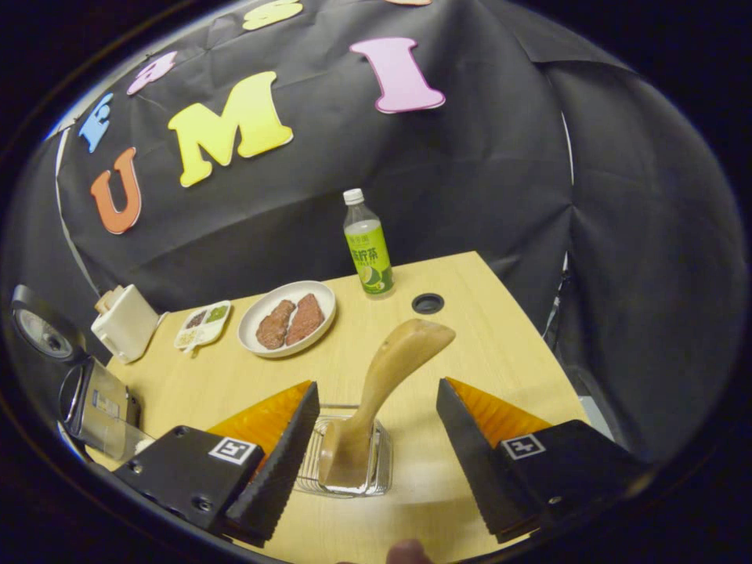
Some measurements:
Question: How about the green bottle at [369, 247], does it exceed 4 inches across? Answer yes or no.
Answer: No.

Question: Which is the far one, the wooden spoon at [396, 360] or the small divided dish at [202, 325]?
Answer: small divided dish

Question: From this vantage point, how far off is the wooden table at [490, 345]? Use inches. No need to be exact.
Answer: 12

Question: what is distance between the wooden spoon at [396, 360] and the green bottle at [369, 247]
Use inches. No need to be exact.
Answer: 11

